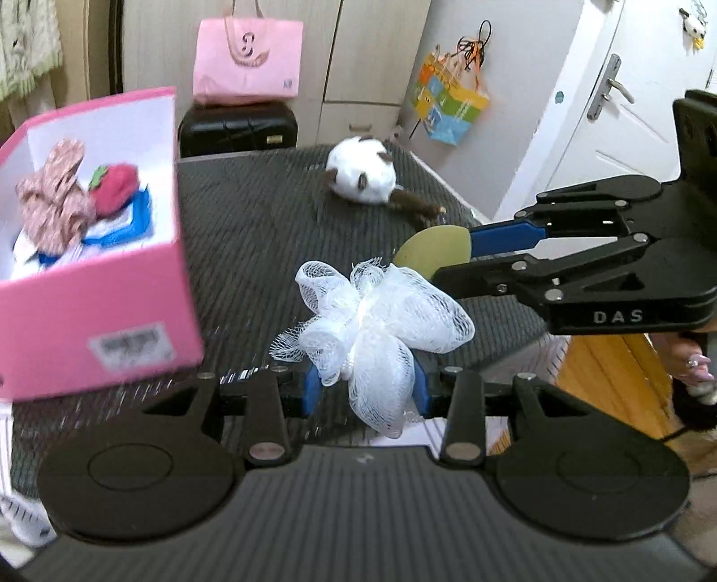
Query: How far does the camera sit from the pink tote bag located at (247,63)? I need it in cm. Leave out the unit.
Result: 77.0
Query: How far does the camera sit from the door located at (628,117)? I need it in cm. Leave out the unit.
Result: 71.3
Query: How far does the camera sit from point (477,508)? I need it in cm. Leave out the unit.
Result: 4.2
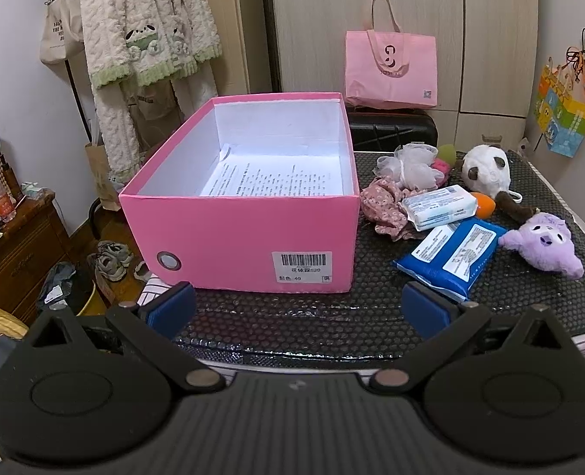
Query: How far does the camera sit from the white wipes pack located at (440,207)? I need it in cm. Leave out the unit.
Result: 32.0
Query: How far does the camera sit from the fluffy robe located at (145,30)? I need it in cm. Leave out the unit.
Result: 76.1
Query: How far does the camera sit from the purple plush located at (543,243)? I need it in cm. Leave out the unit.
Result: 26.7
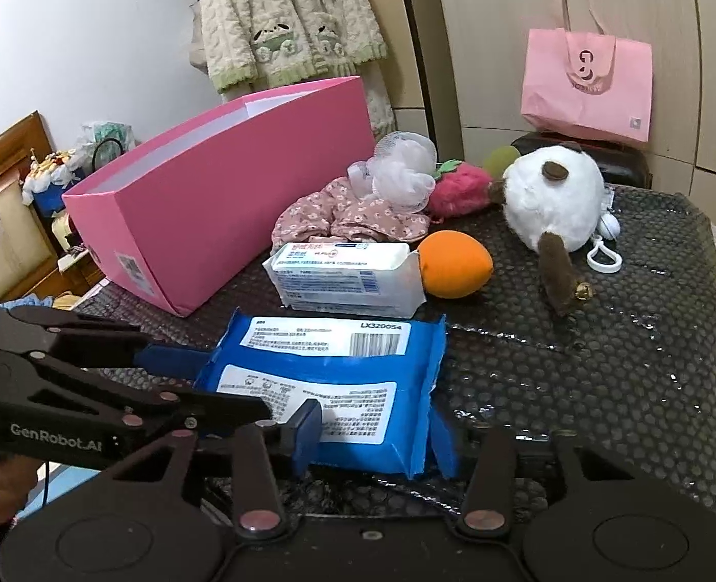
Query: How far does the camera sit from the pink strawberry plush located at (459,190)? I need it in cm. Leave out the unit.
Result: 28.1
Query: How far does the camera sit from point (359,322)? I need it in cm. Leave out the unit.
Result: 19.0
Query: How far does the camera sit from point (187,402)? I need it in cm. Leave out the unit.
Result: 13.3
